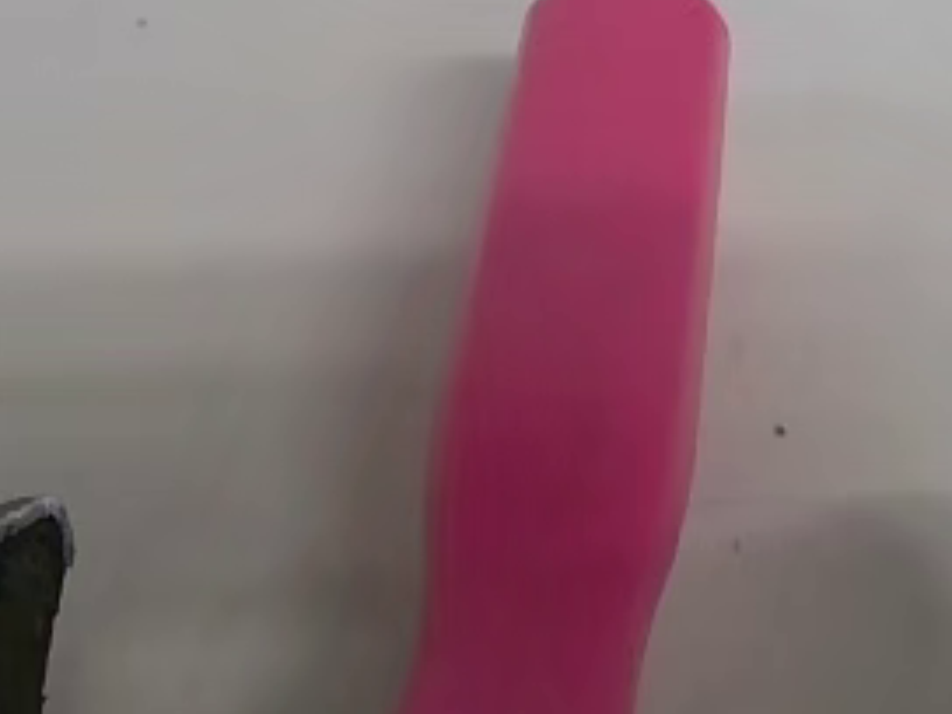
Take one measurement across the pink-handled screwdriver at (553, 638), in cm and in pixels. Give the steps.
Physical size ≈ 1.5 cm
Opposite edges: (423, 621), (641, 651)
Size in pixels = √((641 − 423)² + (651 − 621)²) = 220 px
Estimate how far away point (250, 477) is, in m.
0.118
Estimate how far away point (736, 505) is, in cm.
11.6
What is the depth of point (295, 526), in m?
0.115
